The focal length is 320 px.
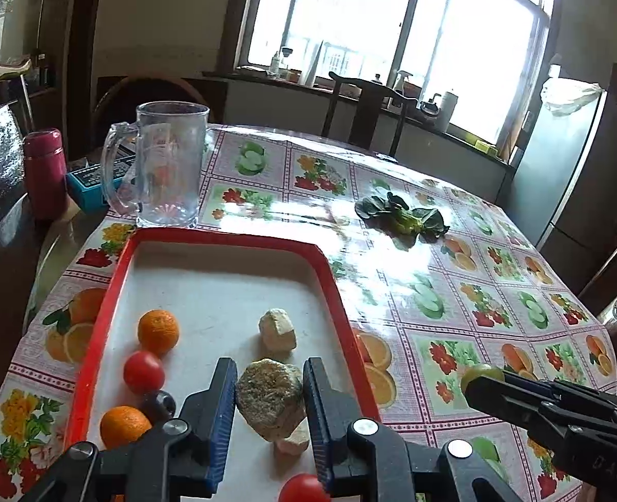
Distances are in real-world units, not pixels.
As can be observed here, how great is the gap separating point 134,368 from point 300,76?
1557 mm

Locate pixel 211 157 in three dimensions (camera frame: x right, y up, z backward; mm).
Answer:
(-140, 141, -442)

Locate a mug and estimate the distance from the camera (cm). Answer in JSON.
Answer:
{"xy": [169, 164], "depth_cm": 27.9}

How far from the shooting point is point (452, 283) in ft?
1.313

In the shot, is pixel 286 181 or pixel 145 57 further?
pixel 145 57

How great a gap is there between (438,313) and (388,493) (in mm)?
311

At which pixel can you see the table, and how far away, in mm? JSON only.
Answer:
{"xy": [463, 277], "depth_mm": 423}

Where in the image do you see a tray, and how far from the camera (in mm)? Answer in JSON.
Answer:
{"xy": [95, 359], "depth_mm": 161}

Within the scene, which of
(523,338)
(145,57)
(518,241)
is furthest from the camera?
(145,57)

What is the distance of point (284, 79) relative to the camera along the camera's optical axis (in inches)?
54.77

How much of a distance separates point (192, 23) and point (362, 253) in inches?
61.14

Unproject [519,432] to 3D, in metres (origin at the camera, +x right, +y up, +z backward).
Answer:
(0.217, -0.167, -0.224)

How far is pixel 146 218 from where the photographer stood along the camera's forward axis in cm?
30.1

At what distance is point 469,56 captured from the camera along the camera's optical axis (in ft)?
4.431

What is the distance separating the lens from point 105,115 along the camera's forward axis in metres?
1.341

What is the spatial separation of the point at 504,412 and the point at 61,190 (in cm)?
49.9

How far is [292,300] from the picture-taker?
0.284m

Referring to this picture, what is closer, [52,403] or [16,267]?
[52,403]

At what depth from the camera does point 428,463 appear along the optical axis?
0.222 ft

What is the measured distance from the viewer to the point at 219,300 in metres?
0.259
